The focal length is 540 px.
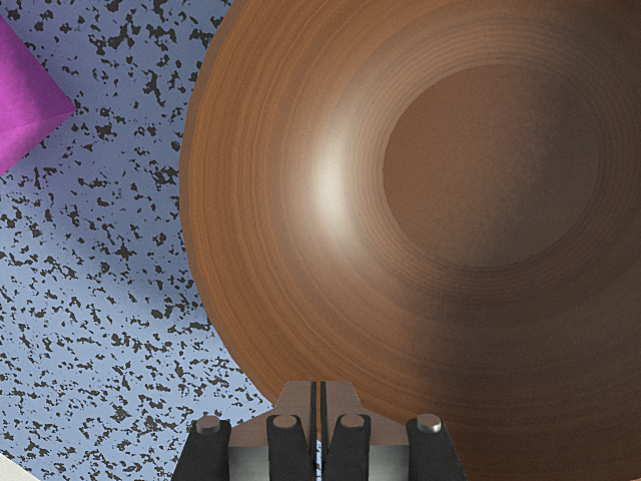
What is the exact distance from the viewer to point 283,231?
0.20 m

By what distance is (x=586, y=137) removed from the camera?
198mm

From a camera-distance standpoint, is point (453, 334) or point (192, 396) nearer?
point (453, 334)

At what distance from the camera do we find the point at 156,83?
0.710 ft

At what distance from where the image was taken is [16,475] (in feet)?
1.05

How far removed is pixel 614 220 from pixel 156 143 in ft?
0.60

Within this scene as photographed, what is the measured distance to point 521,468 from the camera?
0.19m

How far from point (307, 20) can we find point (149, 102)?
87 mm

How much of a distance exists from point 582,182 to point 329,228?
0.10m

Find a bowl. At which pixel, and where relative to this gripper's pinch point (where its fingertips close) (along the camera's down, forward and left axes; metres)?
(431,217), offset (-0.051, 0.087, -0.045)

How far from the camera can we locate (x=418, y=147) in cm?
20.8

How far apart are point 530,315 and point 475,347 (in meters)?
0.03

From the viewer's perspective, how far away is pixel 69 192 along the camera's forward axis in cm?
24.1

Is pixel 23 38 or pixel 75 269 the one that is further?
pixel 75 269

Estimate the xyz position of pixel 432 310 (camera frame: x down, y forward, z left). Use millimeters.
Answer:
(29, 225, -46)

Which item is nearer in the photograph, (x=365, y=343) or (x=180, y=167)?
(x=180, y=167)

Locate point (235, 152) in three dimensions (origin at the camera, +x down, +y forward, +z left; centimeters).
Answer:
(-2.8, 17.6, 2.7)

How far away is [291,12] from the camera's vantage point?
0.515 feet
